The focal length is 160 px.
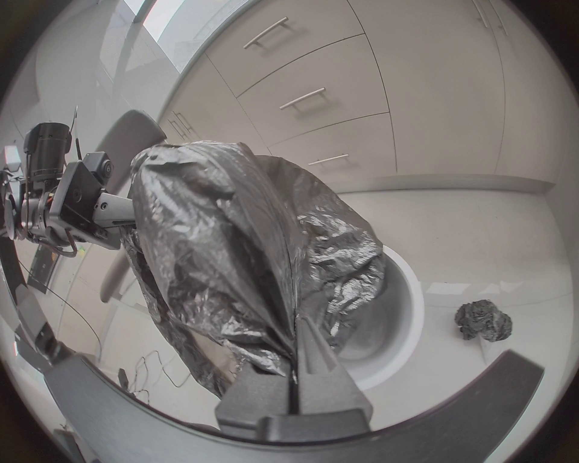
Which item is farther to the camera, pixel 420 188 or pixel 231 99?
pixel 420 188

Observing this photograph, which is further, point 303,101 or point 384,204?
point 384,204

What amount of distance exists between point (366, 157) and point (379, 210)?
0.209 metres

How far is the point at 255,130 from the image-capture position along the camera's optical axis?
1.737 ft

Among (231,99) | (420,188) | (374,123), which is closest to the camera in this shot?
(374,123)

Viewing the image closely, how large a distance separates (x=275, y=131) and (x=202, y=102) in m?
0.342

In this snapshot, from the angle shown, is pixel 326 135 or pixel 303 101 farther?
pixel 326 135

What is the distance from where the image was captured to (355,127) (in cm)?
40.1

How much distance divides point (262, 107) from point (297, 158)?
0.228 metres

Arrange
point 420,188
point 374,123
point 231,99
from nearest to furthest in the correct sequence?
point 374,123 → point 231,99 → point 420,188

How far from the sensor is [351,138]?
0.435m

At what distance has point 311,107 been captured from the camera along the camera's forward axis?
39.8 centimetres

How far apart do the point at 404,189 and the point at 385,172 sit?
0.521 feet

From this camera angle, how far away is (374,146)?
424 millimetres

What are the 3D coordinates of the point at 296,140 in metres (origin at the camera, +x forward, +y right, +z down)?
(0.515, 0.024, -0.328)

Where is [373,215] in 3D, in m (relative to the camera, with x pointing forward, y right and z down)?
(0.552, 0.321, -0.062)

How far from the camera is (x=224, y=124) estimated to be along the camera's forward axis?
1.777 ft

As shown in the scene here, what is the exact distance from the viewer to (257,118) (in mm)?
485

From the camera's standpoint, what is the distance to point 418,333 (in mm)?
129

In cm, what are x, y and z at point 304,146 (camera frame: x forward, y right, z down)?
(52.2, 5.4, -30.9)

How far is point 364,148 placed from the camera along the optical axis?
0.444 metres

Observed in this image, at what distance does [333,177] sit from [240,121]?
42.5 cm

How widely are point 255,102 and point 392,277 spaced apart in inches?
24.27
